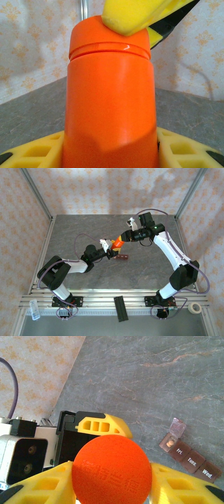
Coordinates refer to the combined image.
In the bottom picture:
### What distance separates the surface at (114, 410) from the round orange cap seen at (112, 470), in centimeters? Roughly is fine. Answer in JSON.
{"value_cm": 35}

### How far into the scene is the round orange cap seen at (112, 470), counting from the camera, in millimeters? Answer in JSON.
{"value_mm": 82}

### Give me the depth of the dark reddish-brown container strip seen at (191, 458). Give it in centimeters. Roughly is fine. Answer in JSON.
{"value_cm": 26}

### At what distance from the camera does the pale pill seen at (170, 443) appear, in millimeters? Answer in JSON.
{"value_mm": 296}

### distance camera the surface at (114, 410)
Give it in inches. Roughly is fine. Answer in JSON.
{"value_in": 17}

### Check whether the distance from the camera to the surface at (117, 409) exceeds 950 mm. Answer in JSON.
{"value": false}

